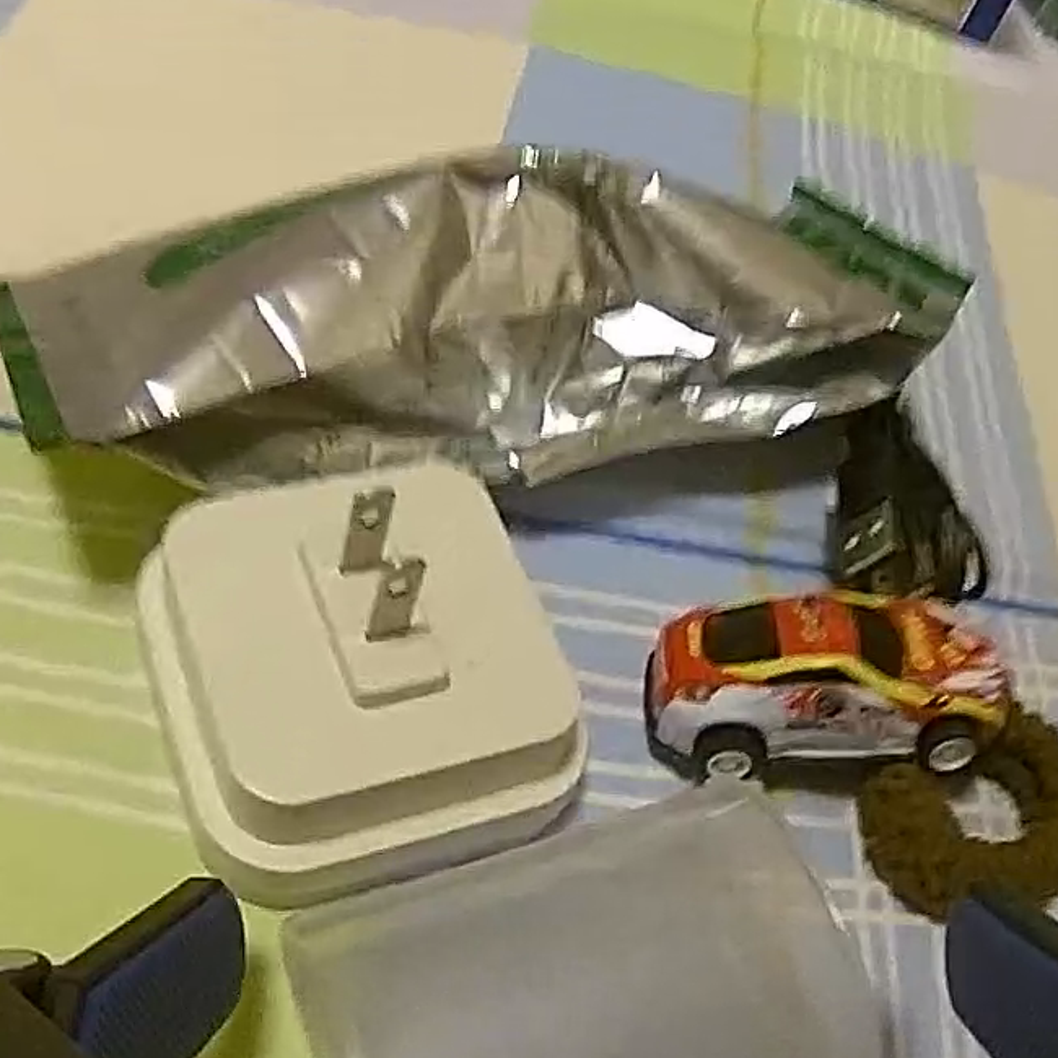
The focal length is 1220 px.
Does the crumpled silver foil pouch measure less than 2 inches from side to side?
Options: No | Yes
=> No
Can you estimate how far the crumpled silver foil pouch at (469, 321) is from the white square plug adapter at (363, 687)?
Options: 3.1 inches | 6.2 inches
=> 3.1 inches
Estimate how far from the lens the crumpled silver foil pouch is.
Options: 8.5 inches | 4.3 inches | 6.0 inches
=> 8.5 inches
